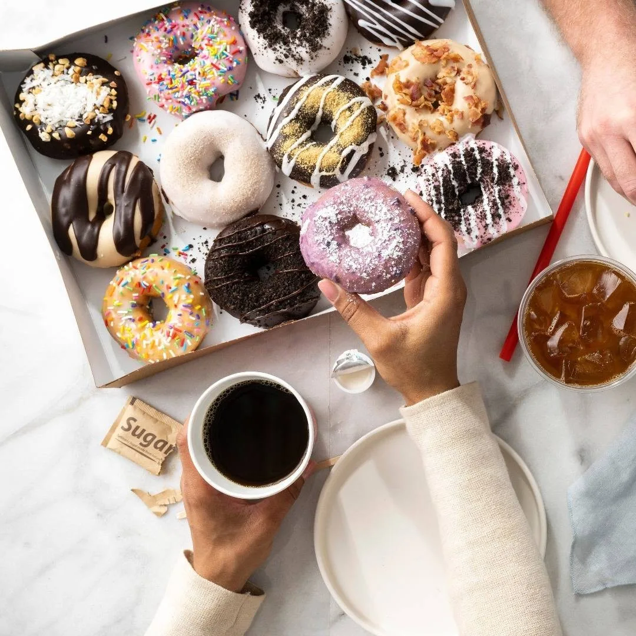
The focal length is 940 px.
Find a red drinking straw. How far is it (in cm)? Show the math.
Location: (550, 241)
Endpoints: (503, 358), (587, 152)
Size in the image = √((587 − 503)² + (358 − 152)²) = 222 px
Real size ≈ 16.6 cm
Depth = focal length × real size / size in the image = 940 × 16.6 / 222 = 70.3 cm
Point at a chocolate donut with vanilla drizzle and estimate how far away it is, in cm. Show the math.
Location: (105, 208)
Endpoints: (81, 259), (132, 153)
Size in the image = √((132 − 81)² + (259 − 153)²) = 118 px
Real size ≈ 8.8 cm
Depth = focal length × real size / size in the image = 940 × 8.8 / 118 = 70.1 cm
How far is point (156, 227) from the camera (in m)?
0.72
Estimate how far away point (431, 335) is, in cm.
59.9
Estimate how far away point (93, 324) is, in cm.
72.8
